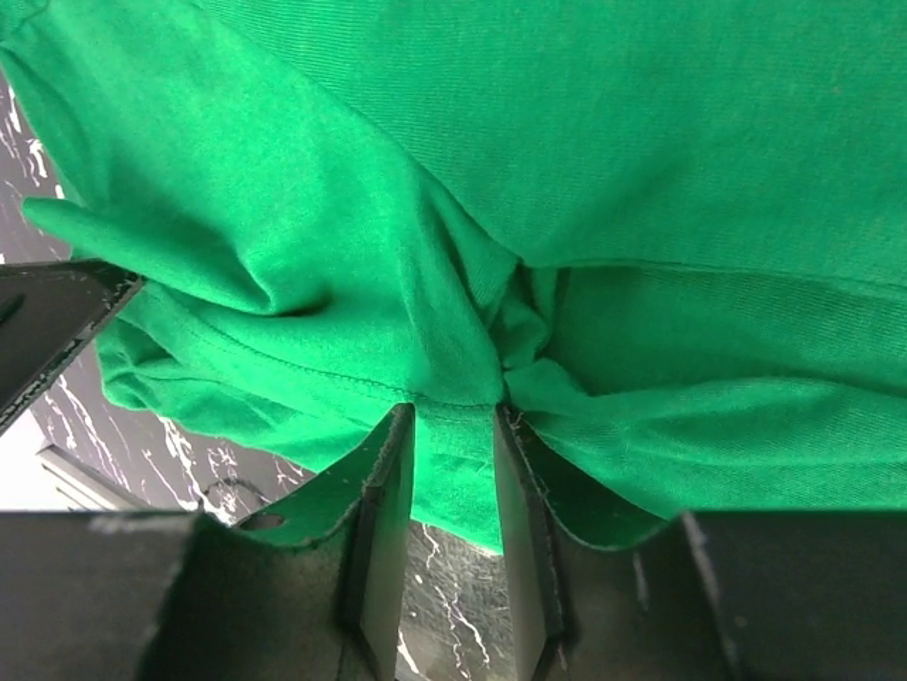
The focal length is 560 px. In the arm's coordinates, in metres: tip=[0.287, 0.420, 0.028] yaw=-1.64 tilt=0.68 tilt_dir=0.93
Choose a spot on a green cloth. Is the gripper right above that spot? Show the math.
Green cloth: pixel (618, 219)
Going straight down, the gripper lands at: (452, 418)
Offset right in the picture: about 0.037 m
Offset up in the picture: about 0.061 m
Picture right, in the arm's axes = (cos(yaw), sin(yaw)) = (cos(-1.64), sin(-1.64)) = (-0.069, -0.998)
Picture up, in the arm's axes = (-sin(yaw), cos(yaw)) = (0.998, -0.069)
Move = offset right * picture right + offset up * picture up = 0.037 * (-0.069, -0.998) + 0.061 * (0.998, -0.069) = (0.058, -0.041) m
Goal = tip + move = (0.287, 0.420) + (0.058, -0.041) = (0.345, 0.379) m
Distance to move = sqrt(0.058^2 + (-0.041)^2) = 0.071 m
Lined up (within 0.02 m)? 0.071 >= 0.02, so no
